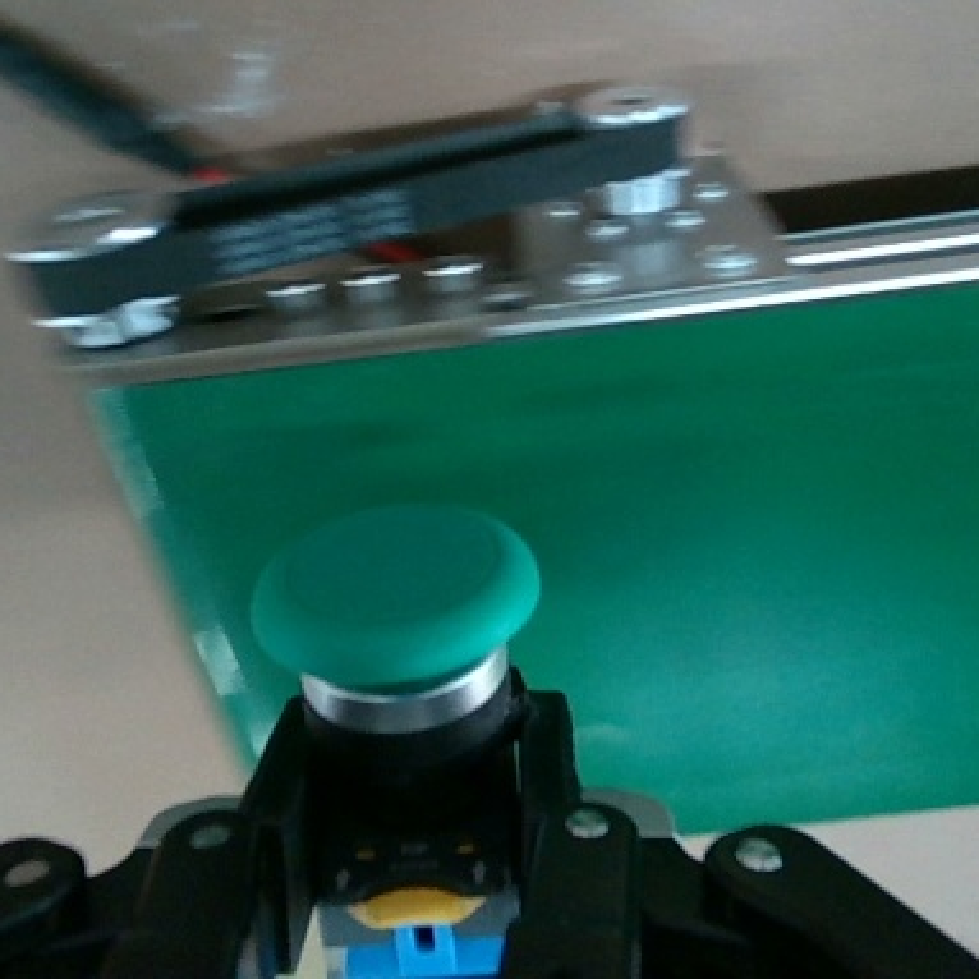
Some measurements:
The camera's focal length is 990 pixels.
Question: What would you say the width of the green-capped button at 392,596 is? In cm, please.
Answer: Around 4.0cm across.

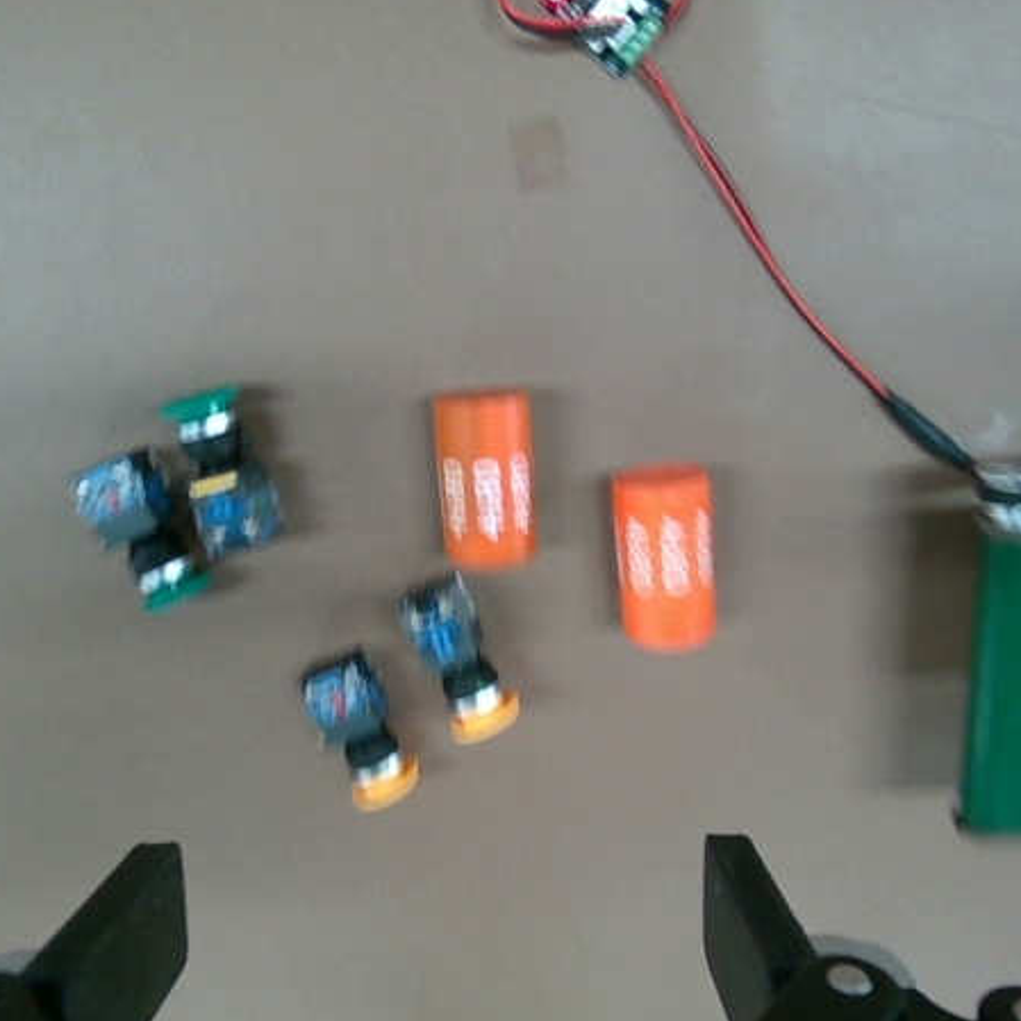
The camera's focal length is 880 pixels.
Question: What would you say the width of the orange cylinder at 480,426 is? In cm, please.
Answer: Around 4.3cm across.

